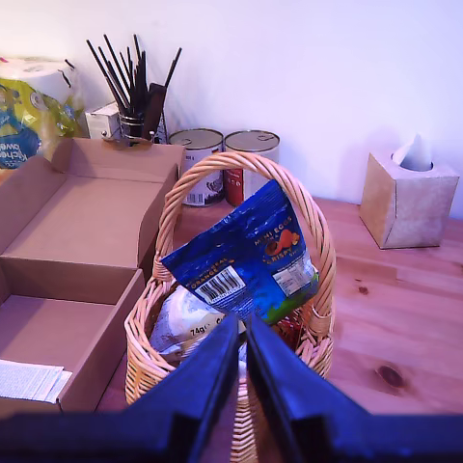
- the white sheet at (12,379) camera depth (cm): 48.1
- the tissue box width across (cm): 13.7
- the tissue box vs the basket nearer camera: basket
